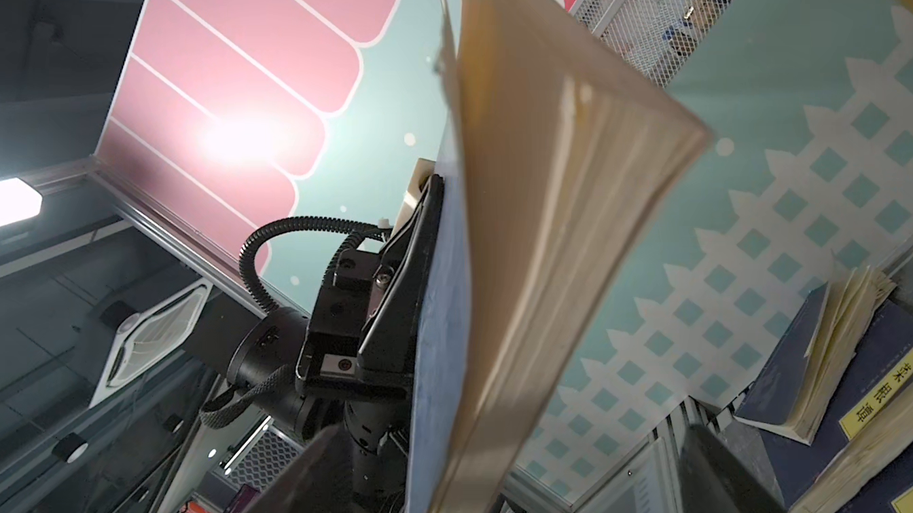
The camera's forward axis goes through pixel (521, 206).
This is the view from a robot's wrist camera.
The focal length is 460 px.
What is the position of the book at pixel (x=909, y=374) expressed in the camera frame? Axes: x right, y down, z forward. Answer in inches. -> 12.5, 5.2, 14.4
